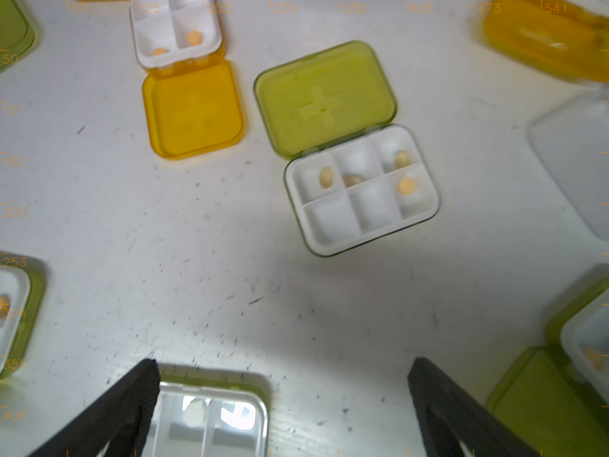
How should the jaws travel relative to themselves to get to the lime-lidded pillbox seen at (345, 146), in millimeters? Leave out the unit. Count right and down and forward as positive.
43, -52, 133
